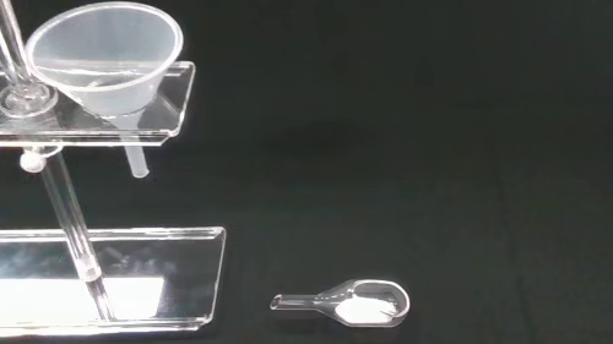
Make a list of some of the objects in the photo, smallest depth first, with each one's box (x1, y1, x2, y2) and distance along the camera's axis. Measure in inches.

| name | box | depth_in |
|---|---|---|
| clear plastic funnel | [27, 1, 183, 118] | 19.4 |
| clear plastic scoop | [270, 279, 409, 328] | 23.0 |

